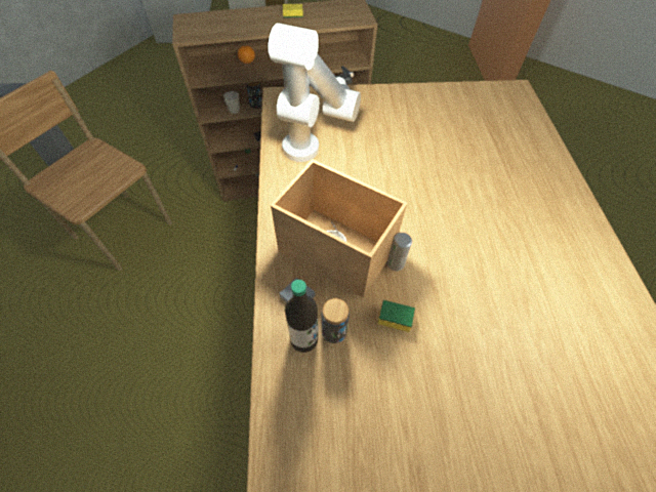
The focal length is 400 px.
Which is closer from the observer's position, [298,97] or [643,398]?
[643,398]

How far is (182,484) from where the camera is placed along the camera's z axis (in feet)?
5.435

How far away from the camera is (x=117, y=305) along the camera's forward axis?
2098mm

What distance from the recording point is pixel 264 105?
63.42 inches

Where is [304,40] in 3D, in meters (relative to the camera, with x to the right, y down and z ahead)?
(-0.062, -0.557, 1.080)

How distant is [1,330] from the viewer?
6.612 feet

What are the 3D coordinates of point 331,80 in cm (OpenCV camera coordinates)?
(1.1, -52.5, 126.5)

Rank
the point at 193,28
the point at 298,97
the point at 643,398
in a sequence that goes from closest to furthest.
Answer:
the point at 643,398, the point at 298,97, the point at 193,28

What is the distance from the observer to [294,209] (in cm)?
117.2

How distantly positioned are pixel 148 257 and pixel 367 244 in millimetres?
1539

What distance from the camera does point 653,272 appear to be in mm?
2252

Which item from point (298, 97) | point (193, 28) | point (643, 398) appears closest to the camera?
point (643, 398)

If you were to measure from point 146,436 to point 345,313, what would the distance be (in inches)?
52.84

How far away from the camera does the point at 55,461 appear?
66.79 inches

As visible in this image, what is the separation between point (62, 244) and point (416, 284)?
2134 millimetres

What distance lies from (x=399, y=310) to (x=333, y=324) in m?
0.214

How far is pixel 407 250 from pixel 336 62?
1254 mm

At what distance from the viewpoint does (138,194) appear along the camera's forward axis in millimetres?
2524

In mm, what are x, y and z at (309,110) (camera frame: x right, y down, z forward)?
(-60, -429, 1260)

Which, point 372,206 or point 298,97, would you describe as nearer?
point 372,206

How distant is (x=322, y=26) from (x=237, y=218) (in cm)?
117.3

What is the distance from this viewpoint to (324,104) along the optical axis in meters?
1.388
